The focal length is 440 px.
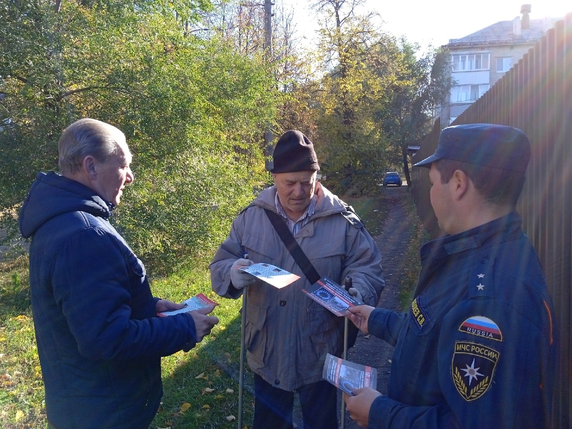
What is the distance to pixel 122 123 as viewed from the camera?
7.23m

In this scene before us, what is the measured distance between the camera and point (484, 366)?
1.37 metres

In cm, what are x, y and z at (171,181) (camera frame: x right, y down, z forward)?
(-213, -62, 815)

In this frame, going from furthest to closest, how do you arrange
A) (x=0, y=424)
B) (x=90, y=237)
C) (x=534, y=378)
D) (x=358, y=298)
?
(x=0, y=424) > (x=358, y=298) > (x=90, y=237) > (x=534, y=378)

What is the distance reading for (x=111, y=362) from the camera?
2.04m

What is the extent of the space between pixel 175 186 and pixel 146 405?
20.8 ft

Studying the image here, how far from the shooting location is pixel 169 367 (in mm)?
4957

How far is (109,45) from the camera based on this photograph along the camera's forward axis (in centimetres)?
685

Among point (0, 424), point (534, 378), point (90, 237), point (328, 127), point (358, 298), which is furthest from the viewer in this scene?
point (328, 127)

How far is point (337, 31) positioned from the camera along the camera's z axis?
24.6m

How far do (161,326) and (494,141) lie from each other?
64.4 inches

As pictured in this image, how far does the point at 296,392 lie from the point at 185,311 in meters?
2.66

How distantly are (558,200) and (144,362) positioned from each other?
8.81 ft

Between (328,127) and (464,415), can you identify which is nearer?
(464,415)

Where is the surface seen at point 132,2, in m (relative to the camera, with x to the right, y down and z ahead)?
(-2.66, -3.69, 7.62)

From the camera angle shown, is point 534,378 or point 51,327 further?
point 51,327

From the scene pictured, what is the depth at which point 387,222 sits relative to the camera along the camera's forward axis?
55.3 ft

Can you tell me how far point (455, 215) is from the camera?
170 cm

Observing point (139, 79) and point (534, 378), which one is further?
point (139, 79)

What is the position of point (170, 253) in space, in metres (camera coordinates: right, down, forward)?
(-2.24, 0.75, 8.46)

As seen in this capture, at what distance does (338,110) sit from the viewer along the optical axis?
25.0m

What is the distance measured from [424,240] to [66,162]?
9.11m

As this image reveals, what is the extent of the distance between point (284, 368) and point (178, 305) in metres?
0.77
